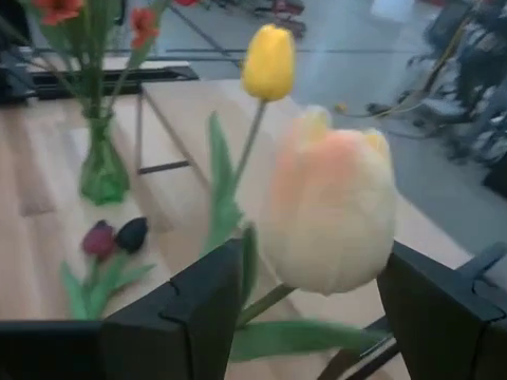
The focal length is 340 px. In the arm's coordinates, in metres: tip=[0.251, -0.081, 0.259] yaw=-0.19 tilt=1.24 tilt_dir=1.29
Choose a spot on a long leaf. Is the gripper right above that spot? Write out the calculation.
Long leaf: at (70, 281)
Where the gripper would land: (309, 249)
Gap right in the picture ~ -0.168 m
Gap up in the picture ~ 0.146 m (measured parallel to the ground, though from here the point appears below the landing spot)
Picture right, in the arm's axes = (cos(yaw), sin(yaw)) = (cos(-0.19), sin(-0.19)) = (0.982, -0.189)
Picture up, in the arm's axes = (-sin(yaw), cos(yaw)) = (0.189, 0.982)
Move = gap right * picture right + gap up * picture up = -0.168 * (0.982, -0.189) + 0.146 * (0.189, 0.982) = (-0.137, 0.175) m
New position = tip + move = (0.251, -0.081) + (-0.137, 0.175) = (0.114, 0.094) m
Length of the move = sqrt((-0.137)**2 + 0.175**2) = 0.222 m
Lined up (within 0.02 m)? 0.222 >= 0.02, so no
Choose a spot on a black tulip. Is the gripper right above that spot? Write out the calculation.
Black tulip: at (131, 236)
Where the gripper would land: (309, 249)
Gap right in the picture ~ -0.120 m
Gap up in the picture ~ 0.203 m
Picture right, in the arm's axes = (cos(yaw), sin(yaw)) = (cos(-0.19), sin(-0.19)) = (0.982, -0.189)
Picture up, in the arm's axes = (-sin(yaw), cos(yaw)) = (0.189, 0.982)
Move = gap right * picture right + gap up * picture up = -0.120 * (0.982, -0.189) + 0.203 * (0.189, 0.982) = (-0.079, 0.222) m
New position = tip + move = (0.251, -0.081) + (-0.079, 0.222) = (0.172, 0.141) m
Length of the move = sqrt((-0.079)**2 + 0.222**2) = 0.236 m
Lined up (within 0.02 m)? 0.236 >= 0.02, so no
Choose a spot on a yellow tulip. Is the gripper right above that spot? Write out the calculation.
Yellow tulip: at (267, 78)
Where the gripper would land: (309, 249)
Gap right in the picture ~ -0.013 m
Gap up in the picture ~ 0.174 m
Picture right, in the arm's axes = (cos(yaw), sin(yaw)) = (cos(-0.19), sin(-0.19)) = (0.982, -0.189)
Picture up, in the arm's axes = (-sin(yaw), cos(yaw)) = (0.189, 0.982)
Move = gap right * picture right + gap up * picture up = -0.013 * (0.982, -0.189) + 0.174 * (0.189, 0.982) = (0.020, 0.173) m
New position = tip + move = (0.251, -0.081) + (0.020, 0.173) = (0.271, 0.092) m
Length of the move = sqrt(0.020**2 + 0.173**2) = 0.174 m
Lined up (within 0.02 m)? 0.174 >= 0.02, so no
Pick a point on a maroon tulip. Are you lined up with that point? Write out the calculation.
Maroon tulip: at (98, 244)
Where the gripper would land: (309, 249)
Gap right in the picture ~ -0.152 m
Gap up in the picture ~ 0.186 m
Picture right, in the arm's axes = (cos(yaw), sin(yaw)) = (cos(-0.19), sin(-0.19)) = (0.982, -0.189)
Picture up, in the arm's axes = (-sin(yaw), cos(yaw)) = (0.189, 0.982)
Move = gap right * picture right + gap up * picture up = -0.152 * (0.982, -0.189) + 0.186 * (0.189, 0.982) = (-0.114, 0.211) m
New position = tip + move = (0.251, -0.081) + (-0.114, 0.211) = (0.137, 0.130) m
Length of the move = sqrt((-0.114)**2 + 0.211**2) = 0.240 m
Lined up (within 0.02 m)? 0.240 >= 0.02, so no
